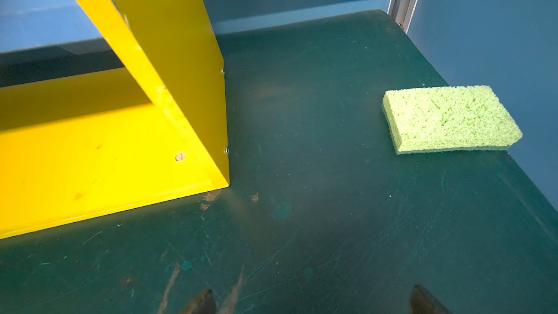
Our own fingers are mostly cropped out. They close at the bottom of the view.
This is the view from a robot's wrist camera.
Input: what is distance of the green sponge to the camera
Output: About 0.223 metres.
Input: How far to the left or right of where the gripper is pointing is the green sponge?
Output: I'd say 0.143 metres right.
